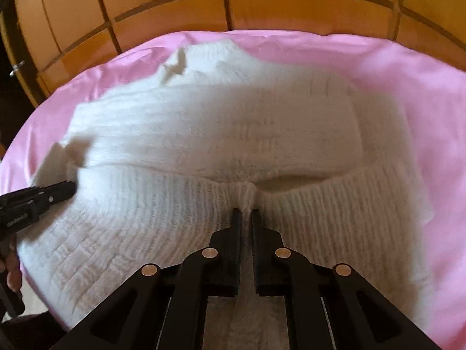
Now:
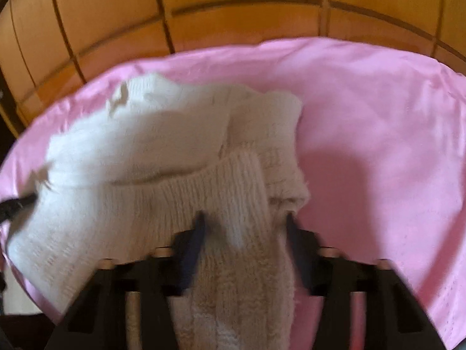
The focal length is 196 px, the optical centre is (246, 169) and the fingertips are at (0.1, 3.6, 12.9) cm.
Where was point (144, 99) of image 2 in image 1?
[215, 68]
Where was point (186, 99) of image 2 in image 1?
[275, 77]
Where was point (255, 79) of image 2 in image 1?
[343, 72]
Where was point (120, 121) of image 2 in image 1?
[187, 90]
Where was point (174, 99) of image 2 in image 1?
[258, 75]
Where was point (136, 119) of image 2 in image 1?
[216, 91]
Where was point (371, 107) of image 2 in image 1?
[444, 124]
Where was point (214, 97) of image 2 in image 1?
[312, 82]
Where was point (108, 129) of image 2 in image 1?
[168, 98]
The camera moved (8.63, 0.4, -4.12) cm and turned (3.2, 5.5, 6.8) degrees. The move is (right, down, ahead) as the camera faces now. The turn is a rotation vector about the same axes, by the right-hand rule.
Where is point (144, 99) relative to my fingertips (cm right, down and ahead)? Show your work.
In image 1: (215, 68)
Lens distortion: too large to triangulate
Depth ~ 26.5 cm
Right of the camera ~ -16.2 cm
Down from the camera ~ -11.1 cm
From the fingertips = (right, down, depth) - fingertips = (-16.2, -11.1, 26.5) - (0.1, 3.6, 12.9) = (-16.3, -14.7, 13.6) cm
Between the fingers? no
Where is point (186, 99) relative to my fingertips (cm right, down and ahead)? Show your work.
In image 1: (275, 77)
Lens distortion: too large to triangulate
Depth ~ 25.0 cm
Right of the camera ~ -8.2 cm
Down from the camera ~ -9.7 cm
From the fingertips = (right, down, depth) - fingertips = (-8.2, -9.7, 25.0) - (0.1, 3.6, 12.9) = (-8.3, -13.3, 12.1) cm
Between the fingers? no
